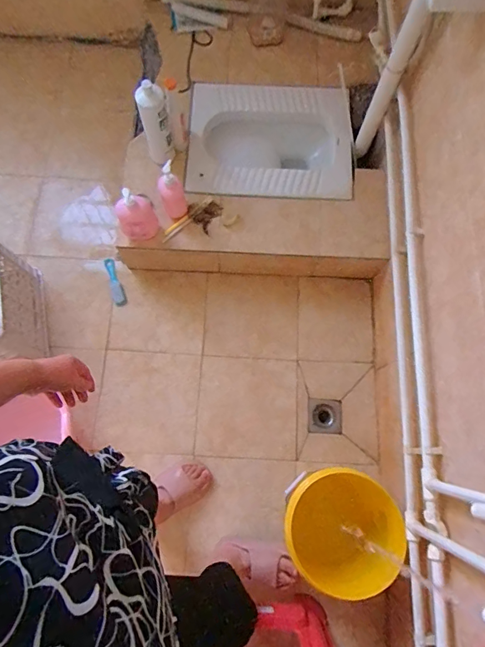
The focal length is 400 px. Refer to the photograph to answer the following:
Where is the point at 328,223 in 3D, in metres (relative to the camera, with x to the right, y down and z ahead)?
(0.260, -0.302, 1.220)

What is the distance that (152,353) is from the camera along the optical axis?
130.7 cm

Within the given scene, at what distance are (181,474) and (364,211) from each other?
3.123 feet

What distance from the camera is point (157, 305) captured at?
4.369ft

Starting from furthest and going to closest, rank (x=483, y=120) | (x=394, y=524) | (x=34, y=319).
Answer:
(x=34, y=319)
(x=394, y=524)
(x=483, y=120)

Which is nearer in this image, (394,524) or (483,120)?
(483,120)

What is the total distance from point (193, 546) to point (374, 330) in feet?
2.760

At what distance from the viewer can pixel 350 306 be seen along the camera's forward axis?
51.67 inches

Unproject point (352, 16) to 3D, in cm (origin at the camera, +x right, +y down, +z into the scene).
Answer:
(38.7, -108.3, 142.1)

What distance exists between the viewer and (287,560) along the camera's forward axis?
3.405 feet

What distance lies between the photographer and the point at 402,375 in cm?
100.3

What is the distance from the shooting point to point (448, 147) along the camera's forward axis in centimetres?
85.2

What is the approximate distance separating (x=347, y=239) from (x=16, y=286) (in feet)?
3.315

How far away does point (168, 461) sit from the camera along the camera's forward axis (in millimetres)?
1201

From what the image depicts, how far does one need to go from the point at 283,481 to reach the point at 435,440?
49.3 cm

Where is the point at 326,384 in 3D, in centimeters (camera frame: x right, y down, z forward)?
(26.4, 19.2, 126.2)

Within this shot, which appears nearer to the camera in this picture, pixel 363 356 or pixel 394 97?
pixel 394 97

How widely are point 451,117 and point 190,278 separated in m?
0.842

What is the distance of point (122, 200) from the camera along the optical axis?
1041 millimetres

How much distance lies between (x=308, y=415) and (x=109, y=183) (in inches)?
40.95

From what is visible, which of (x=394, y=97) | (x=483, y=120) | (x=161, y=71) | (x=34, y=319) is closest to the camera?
(x=483, y=120)

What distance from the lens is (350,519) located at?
3.406ft

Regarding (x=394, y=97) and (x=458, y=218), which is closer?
(x=458, y=218)
